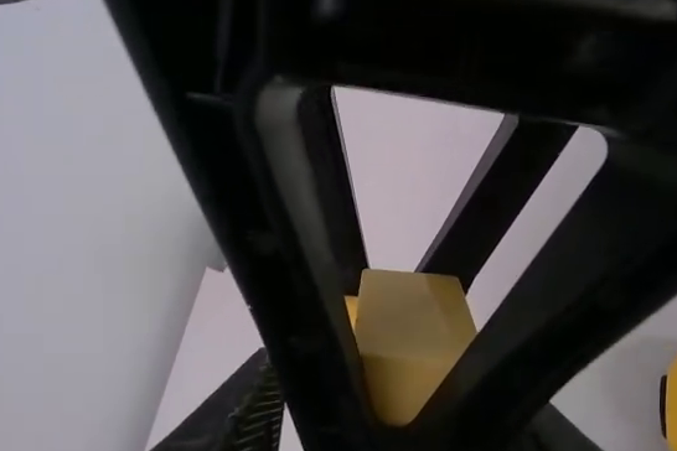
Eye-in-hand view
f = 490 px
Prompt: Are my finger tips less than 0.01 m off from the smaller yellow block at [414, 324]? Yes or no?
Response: No

